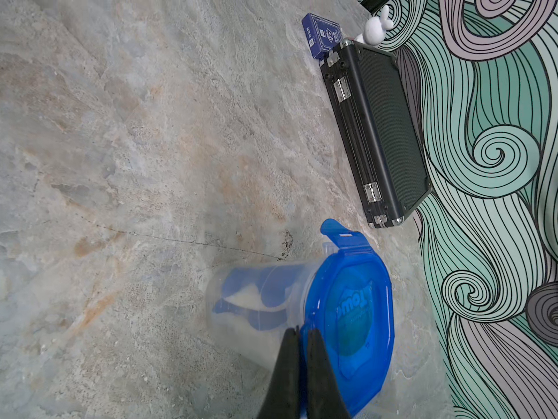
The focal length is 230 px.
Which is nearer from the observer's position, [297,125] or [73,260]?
[73,260]

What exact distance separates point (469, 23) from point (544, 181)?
0.355m

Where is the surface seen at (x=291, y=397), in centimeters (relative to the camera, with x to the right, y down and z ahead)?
(0.4, 4.8, 6.5)

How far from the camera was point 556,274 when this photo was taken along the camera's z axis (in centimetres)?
42.2

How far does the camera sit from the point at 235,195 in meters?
0.272

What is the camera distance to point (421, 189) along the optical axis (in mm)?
477

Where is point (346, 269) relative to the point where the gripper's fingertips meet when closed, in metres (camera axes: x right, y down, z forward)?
(0.030, -0.018, 0.036)

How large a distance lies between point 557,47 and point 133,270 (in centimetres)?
74.4

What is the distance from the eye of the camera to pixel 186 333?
0.717 feet

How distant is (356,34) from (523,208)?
1.677 ft

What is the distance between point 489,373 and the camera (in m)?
0.516

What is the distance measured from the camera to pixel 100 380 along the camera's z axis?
180 mm

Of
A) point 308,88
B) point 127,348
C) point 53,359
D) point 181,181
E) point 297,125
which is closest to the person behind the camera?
point 53,359

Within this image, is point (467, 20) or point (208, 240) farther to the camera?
point (467, 20)

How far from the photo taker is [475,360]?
0.535 metres

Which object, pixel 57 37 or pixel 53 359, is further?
pixel 57 37

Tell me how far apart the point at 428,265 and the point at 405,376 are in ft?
0.872

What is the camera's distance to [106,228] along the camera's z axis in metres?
0.195

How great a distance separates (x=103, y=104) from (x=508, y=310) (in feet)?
2.524

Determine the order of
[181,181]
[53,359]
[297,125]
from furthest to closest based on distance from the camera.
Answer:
[297,125] > [181,181] > [53,359]

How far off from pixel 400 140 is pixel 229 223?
366mm

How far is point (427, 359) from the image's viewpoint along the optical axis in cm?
52.4

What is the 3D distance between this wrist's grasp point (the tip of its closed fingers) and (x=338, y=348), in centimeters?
4.3

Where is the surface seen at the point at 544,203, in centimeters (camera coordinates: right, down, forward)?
(53.6, -1.1, 42.5)

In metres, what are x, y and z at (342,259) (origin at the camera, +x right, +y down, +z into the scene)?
(0.036, 0.026, 0.128)

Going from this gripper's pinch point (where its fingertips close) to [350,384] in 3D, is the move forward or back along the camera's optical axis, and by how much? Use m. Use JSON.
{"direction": "forward", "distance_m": 0.031}

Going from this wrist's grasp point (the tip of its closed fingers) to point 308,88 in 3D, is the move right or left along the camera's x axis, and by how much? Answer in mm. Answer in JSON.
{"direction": "right", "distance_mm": 42}
